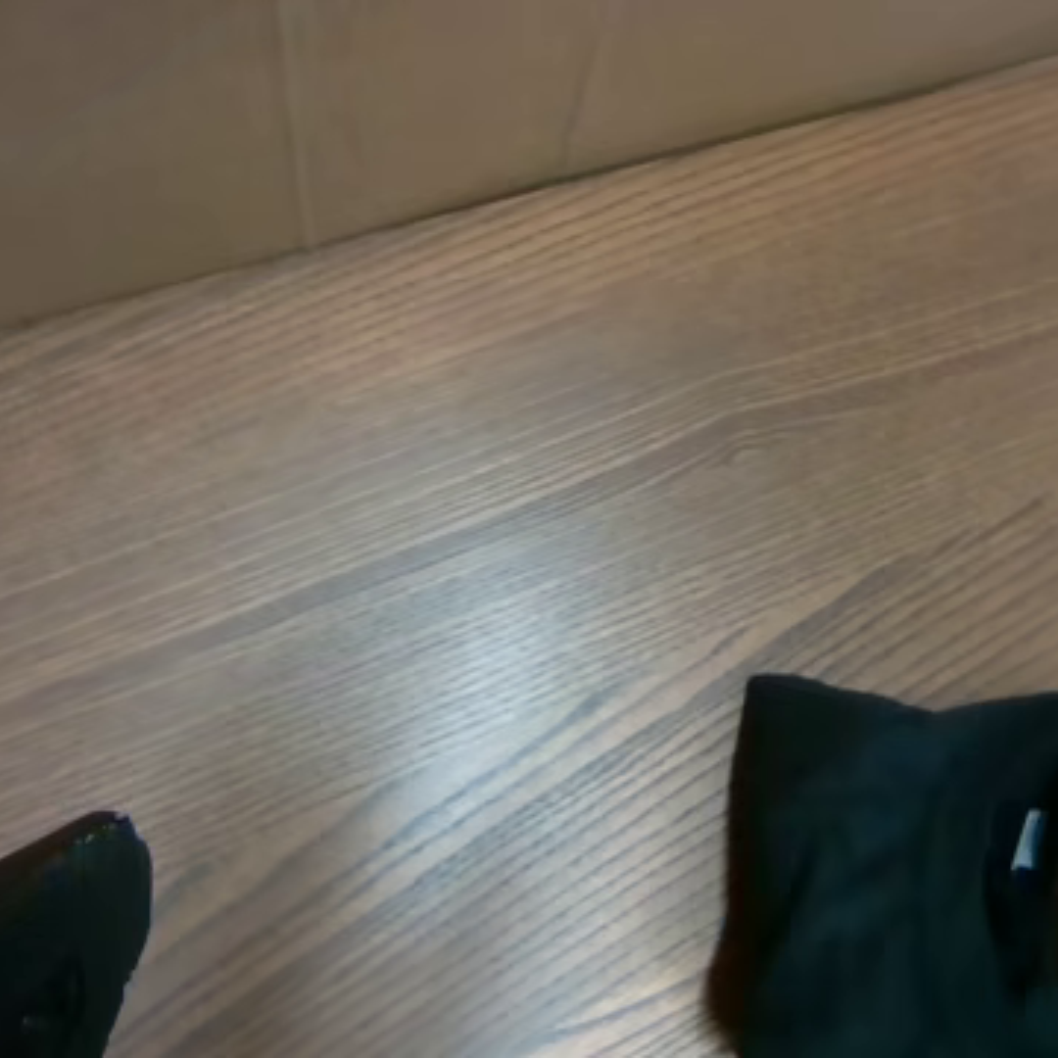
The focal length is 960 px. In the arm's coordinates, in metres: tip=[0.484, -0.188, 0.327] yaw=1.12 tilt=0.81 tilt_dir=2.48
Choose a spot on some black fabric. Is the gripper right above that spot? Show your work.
Black fabric: pixel (886, 912)
Where the gripper would land: (425, 855)
Gap right in the picture ~ 0.180 m
Gap up in the picture ~ -0.020 m
Picture right, in the arm's axes = (cos(yaw), sin(yaw)) = (cos(1.12), sin(1.12)) = (0.436, 0.900)
Picture up, in the arm's axes = (-sin(yaw), cos(yaw)) = (-0.900, 0.436)
Move = gap right * picture right + gap up * picture up = 0.180 * (0.436, 0.900) + (-0.020) * (-0.900, 0.436) = (0.096, 0.153) m
Goal = tip + move = (0.484, -0.188) + (0.096, 0.153) = (0.580, -0.035) m
Distance to move = sqrt(0.096**2 + 0.153**2) = 0.181 m
Lined up (within 0.02 m)? 0.181 >= 0.02, so no
